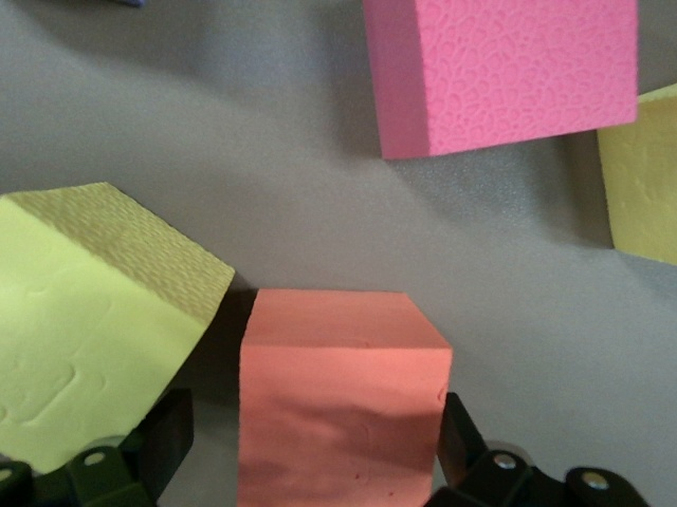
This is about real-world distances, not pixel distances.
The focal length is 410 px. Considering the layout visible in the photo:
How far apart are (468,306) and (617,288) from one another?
0.071 meters

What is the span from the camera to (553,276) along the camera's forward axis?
18.2cm

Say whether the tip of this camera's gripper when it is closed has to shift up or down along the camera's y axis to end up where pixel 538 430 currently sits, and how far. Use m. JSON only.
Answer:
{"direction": "down", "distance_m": 0.022}

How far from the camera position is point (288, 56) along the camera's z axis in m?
0.152

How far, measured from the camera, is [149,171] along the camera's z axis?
155 mm

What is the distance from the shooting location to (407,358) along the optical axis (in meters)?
0.121

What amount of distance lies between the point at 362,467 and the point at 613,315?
0.460 feet

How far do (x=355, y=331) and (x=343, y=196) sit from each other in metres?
0.059

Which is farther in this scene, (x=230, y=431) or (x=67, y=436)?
(x=230, y=431)

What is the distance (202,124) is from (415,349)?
0.368 feet

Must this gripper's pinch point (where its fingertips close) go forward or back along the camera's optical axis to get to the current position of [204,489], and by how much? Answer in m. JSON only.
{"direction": "forward", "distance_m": 0.020}

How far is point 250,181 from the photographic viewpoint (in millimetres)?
160

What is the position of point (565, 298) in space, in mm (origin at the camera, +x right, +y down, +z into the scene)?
(101, 18, 185)

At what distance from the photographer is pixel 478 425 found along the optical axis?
0.193 m

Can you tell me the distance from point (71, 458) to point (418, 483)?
3.95 inches

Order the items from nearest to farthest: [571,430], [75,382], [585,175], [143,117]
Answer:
[75,382]
[143,117]
[585,175]
[571,430]

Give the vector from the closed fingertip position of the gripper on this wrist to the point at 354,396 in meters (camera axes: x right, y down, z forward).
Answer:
(0.014, -0.021, -0.043)

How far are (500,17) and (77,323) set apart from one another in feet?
0.433

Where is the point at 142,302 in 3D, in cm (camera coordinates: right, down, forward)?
(-5.1, 1.1, 10.5)

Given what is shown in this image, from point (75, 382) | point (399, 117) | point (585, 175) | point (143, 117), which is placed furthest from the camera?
point (585, 175)

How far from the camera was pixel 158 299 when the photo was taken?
0.346ft

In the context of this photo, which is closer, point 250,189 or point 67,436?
point 67,436

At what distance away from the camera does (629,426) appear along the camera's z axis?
203 millimetres

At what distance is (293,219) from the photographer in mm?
165

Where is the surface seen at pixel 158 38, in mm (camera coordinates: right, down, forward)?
(-66, -79, 147)

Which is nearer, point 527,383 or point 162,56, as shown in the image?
point 162,56

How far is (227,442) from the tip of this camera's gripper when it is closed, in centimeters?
4.8
